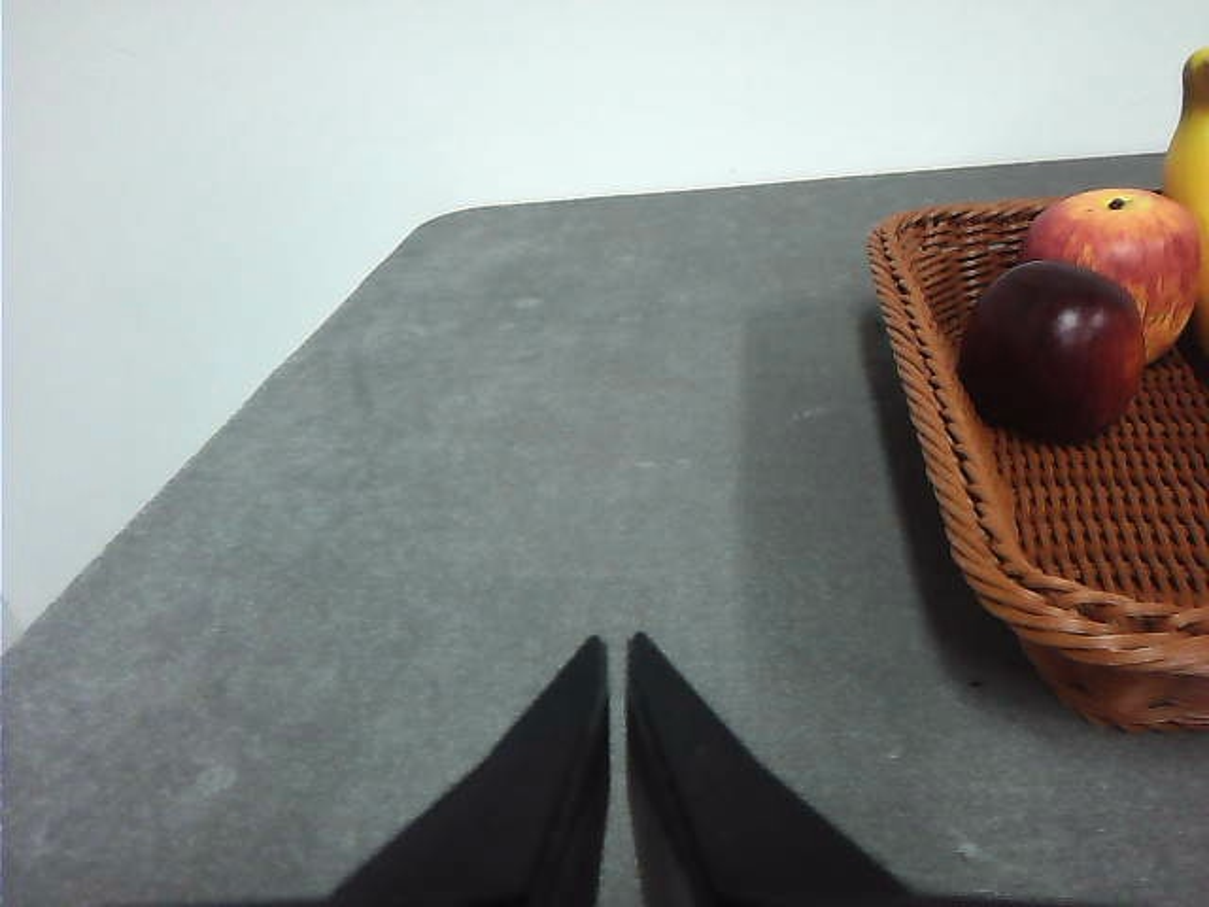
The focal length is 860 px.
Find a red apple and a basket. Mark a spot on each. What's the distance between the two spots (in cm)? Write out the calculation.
Red apple: at (1051, 363), depth ≈ 31.0 cm
Basket: at (1077, 539), depth ≈ 28.8 cm
Difference across the image ≈ 6.1 cm
Depth difference = 31.0 − 28.8 = 2.2 cm
Straight-line distance = √(difference across the image² + depth difference²) = √(6.1² + 2.2²) = 6.5 cm
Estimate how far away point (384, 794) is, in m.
0.246
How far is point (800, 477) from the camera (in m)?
0.353
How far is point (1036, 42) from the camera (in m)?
0.624
